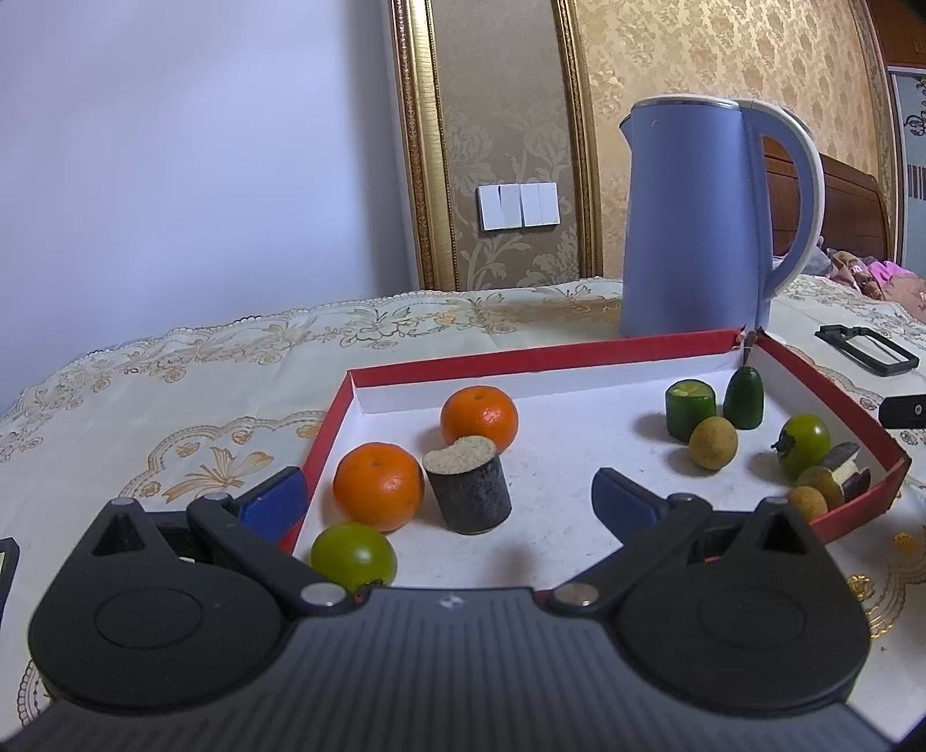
(1) Any idea how wide the dark cut cylinder near [464, 474] is? (Unit: inches) Tell me briefly.
Solution: Around 1.3 in, I'd say.
